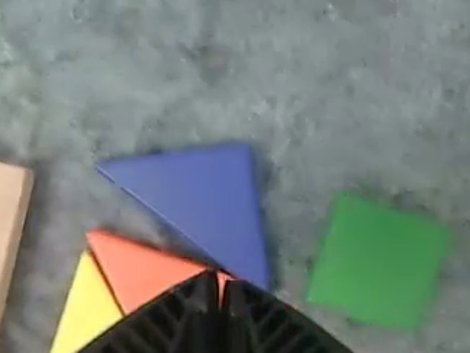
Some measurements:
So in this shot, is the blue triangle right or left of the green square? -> left
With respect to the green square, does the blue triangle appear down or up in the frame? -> up
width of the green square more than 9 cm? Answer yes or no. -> no
